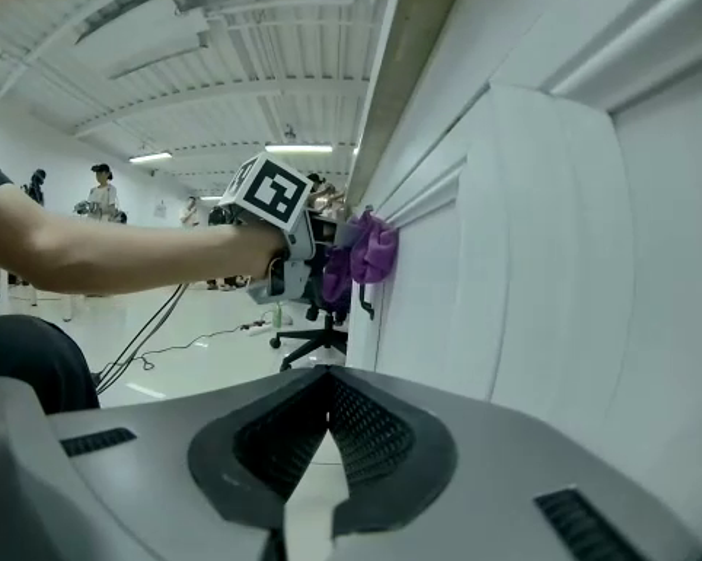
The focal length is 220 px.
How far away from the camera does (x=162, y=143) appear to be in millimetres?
3110

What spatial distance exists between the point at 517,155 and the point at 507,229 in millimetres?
33

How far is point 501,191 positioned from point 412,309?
0.471ft

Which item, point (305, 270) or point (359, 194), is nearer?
point (305, 270)

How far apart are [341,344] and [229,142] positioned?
4514 mm

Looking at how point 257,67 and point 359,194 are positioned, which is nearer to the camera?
point 359,194

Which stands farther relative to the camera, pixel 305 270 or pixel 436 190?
pixel 305 270

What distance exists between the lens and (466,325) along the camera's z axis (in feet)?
0.386

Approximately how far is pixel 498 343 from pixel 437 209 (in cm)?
11.3

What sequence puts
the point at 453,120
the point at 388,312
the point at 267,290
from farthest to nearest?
1. the point at 388,312
2. the point at 267,290
3. the point at 453,120

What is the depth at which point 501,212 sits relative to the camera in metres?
0.090

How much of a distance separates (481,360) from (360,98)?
3.544m

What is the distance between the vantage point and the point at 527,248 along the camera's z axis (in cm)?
7.5

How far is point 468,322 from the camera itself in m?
0.116

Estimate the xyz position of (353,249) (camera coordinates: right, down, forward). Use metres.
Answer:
(0.003, -0.042, 0.303)

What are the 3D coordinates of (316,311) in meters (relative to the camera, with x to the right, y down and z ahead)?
(-0.187, 0.171, 1.202)

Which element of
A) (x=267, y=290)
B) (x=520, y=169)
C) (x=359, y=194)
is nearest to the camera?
(x=520, y=169)

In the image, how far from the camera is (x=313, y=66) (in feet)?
6.309

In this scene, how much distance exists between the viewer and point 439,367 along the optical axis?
0.151 metres

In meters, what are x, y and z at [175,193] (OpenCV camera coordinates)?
(-4.798, -2.341, 4.667)

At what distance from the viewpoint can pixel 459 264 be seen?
0.417ft

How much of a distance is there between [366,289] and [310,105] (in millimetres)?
3493

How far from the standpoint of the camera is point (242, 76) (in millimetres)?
1944
